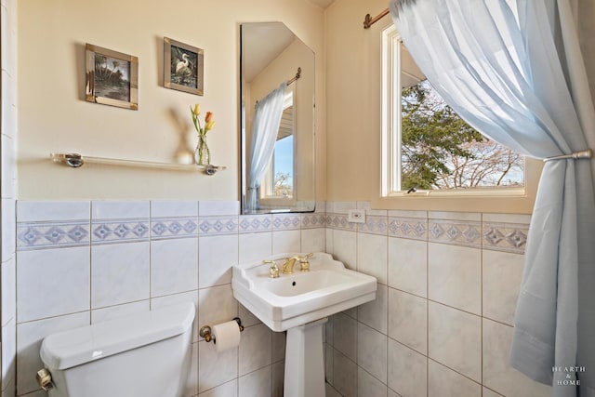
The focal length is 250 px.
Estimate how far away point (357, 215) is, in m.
1.430
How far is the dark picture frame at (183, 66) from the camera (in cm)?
116.8
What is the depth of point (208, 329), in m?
1.188
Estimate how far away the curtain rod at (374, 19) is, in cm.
134.5
